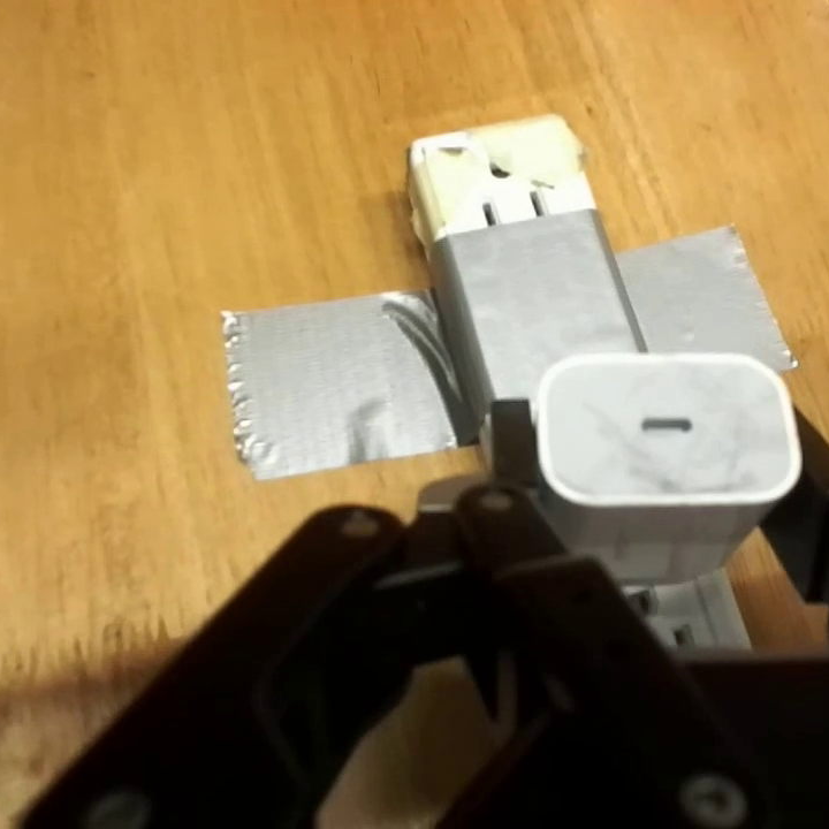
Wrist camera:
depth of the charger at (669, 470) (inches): 5.5
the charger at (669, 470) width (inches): 1.7
